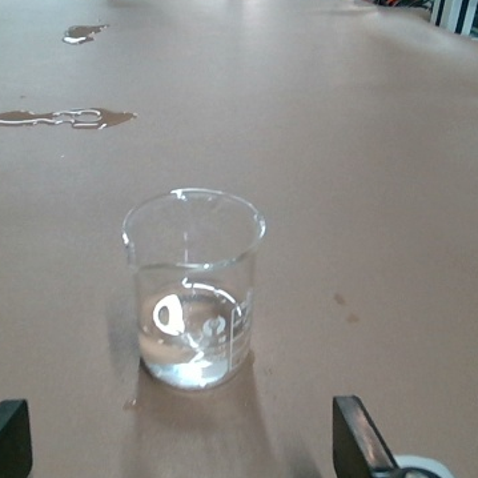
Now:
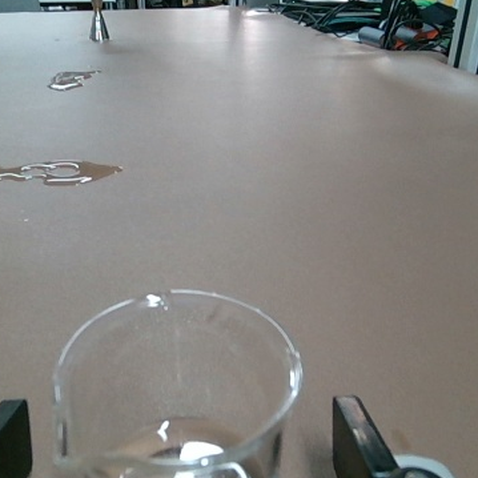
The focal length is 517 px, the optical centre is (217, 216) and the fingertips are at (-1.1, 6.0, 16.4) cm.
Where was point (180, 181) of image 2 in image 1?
[186, 126]
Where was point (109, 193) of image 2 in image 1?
[128, 135]
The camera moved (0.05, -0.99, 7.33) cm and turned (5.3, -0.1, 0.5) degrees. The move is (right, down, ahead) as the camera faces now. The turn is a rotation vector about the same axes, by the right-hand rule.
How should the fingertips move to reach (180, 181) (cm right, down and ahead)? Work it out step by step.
Match in image 1: (186, 126)
Lens distortion: small
Without the rotation = (186, 126) rotated by (-5.3, 0.1, -0.5) degrees = (187, 175)
Shift in x = 187 − 180 = 7 px, too small to triangulate
Depth ≈ 34.8 cm
Right of the camera = (x − centre x) × depth / focal length = (180 − 217) × 34.8 / 517 = -2.5 cm
Down from the camera = (y − centre y) × depth / focal length = (181 − 216) × 34.8 / 517 = -2.4 cm
Offset = (right, down, depth) − fingertips = (-2.5, -2.4, 34.8) − (-1.1, 6.0, 16.4) = (-1.4, -8.4, 18.4) cm
Between the fingers? no
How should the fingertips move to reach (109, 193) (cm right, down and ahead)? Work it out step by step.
Match in image 1: (128, 135)
Lens distortion: small
Without the rotation = (128, 135) rotated by (-5.3, 0.1, -0.5) degrees = (129, 184)
Shift in x = 129 − 109 = 20 px
Pixels from centre = 129 − 217 = -88 px
Depth = (focal length × move right − pixels from centre × move ahead) / shift = (517 × 0.05 − (-88) × 7.33) / 20 = (25.85 − (-645.04)) / 20 = 670.89 / 20 = 33.5 cm
Right of the camera = (x − centre x) × depth / focal length = (109 − 217) × 33.5 / 517 = -7.0 cm
Down from the camera = (y − centre y) × depth / focal length = (193 − 216) × 33.5 / 517 = -1.5 cm
Offset = (right, down, depth) − fingertips = (-7.0, -1.5, 33.5) − (-1.1, 6.0, 16.4) = (-5.9, -7.5, 17.1) cm
Between the fingers? no
